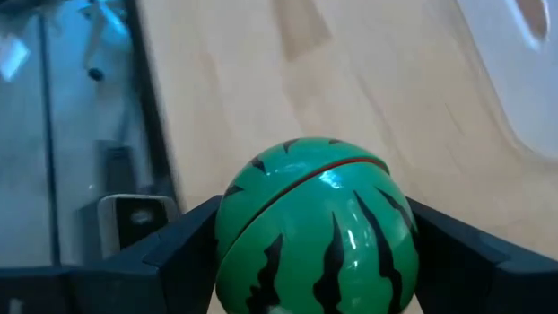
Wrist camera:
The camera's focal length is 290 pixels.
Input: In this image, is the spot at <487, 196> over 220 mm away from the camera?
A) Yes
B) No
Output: B) No
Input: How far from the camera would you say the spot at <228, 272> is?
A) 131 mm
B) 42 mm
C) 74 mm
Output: C) 74 mm
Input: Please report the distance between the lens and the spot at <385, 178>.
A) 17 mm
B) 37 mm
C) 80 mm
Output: C) 80 mm
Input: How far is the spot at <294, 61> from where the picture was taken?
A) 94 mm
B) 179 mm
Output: B) 179 mm
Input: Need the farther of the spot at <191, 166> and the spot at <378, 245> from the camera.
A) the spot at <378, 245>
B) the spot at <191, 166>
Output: B) the spot at <191, 166>
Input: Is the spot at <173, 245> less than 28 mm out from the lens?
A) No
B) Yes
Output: A) No
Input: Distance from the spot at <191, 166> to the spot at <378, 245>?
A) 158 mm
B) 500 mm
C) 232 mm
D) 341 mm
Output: A) 158 mm
